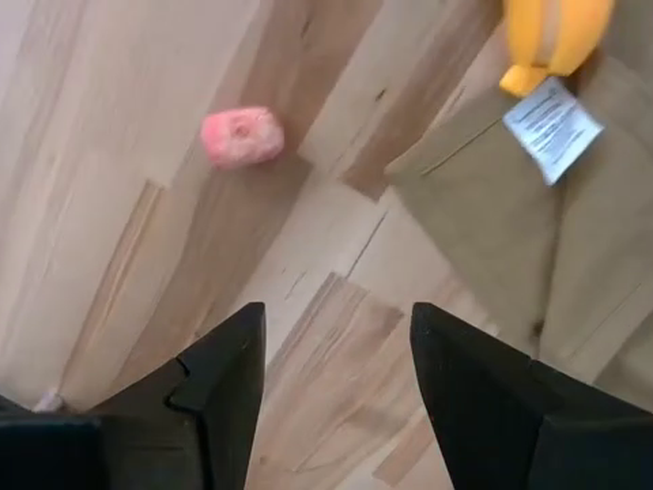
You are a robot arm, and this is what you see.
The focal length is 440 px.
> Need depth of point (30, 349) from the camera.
approx. 24.1 centimetres
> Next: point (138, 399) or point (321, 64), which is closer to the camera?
point (138, 399)
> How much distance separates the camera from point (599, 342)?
approx. 20.3 centimetres
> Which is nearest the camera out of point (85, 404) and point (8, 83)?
point (8, 83)
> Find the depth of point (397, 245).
approx. 21.1 centimetres
